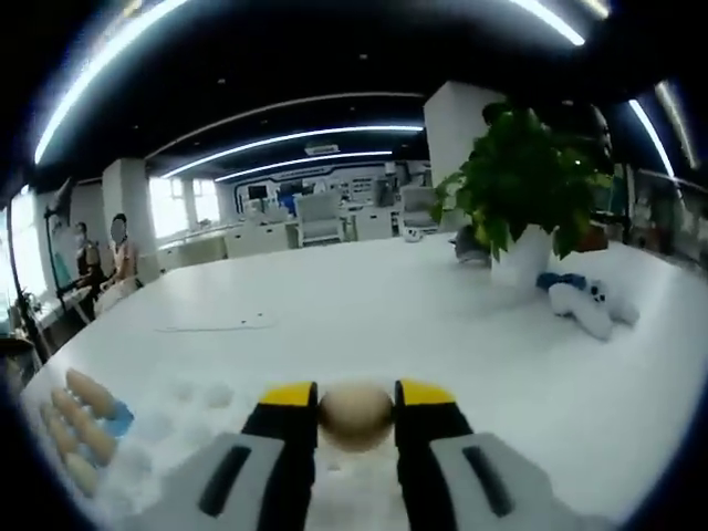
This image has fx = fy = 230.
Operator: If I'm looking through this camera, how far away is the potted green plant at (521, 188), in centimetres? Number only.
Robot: 26.9
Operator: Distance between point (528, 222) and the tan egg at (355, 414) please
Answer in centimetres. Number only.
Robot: 37.6
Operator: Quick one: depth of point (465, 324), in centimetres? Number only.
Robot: 30.0
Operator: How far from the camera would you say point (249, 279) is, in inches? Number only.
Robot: 23.6
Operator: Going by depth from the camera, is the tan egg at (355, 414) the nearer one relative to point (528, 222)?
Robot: Yes.
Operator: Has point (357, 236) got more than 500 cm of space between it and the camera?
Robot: No.
